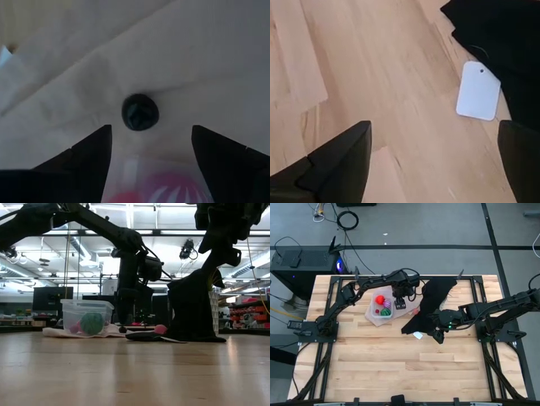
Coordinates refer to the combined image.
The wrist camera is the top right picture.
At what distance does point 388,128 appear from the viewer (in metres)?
0.288

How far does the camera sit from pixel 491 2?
265 mm

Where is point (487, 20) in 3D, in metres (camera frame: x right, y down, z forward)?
(0.079, -0.078, 0.263)

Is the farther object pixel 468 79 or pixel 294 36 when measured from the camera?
pixel 294 36

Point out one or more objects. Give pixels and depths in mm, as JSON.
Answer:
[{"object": "white tag", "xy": [478, 90], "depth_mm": 258}]

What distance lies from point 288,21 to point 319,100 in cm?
12.9

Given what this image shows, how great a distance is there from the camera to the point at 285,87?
1.162ft

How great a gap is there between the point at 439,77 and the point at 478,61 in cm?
4.1

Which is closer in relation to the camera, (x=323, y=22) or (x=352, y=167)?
(x=352, y=167)

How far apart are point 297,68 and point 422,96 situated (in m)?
0.173

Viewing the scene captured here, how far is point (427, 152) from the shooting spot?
0.879 feet

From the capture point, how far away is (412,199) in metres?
0.265

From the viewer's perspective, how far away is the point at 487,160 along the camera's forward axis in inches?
9.68

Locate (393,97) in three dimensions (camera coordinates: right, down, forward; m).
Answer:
(-0.012, -0.004, 0.292)

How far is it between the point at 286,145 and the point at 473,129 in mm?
217

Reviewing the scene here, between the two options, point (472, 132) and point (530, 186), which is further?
point (472, 132)

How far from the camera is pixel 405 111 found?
284 millimetres

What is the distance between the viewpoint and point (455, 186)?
0.252 m
